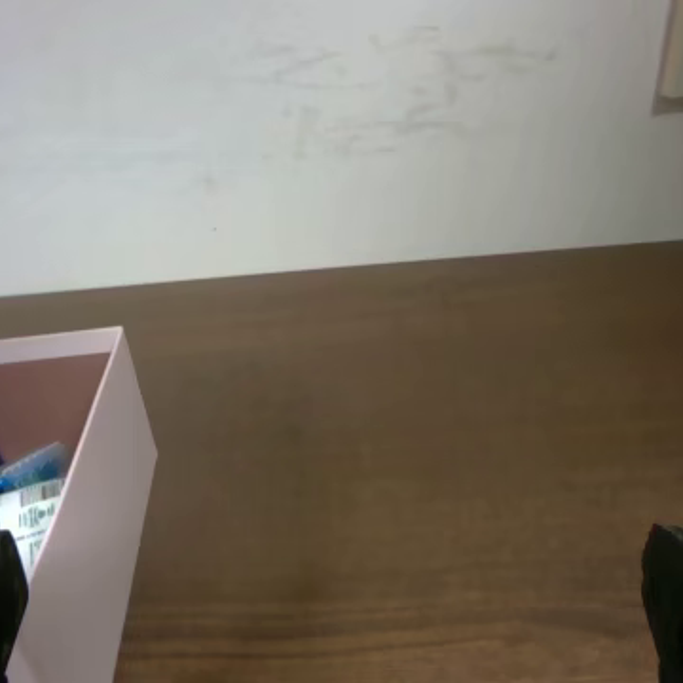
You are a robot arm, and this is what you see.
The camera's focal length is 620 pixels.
Q: How far off is the box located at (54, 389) from whoever took this picture?
[1] 0.650 meters
[2] 0.191 meters
[3] 0.352 meters
A: [3]
Q: Should the end effector go left or right so it's aligned with the box?
[1] right
[2] left
A: [2]
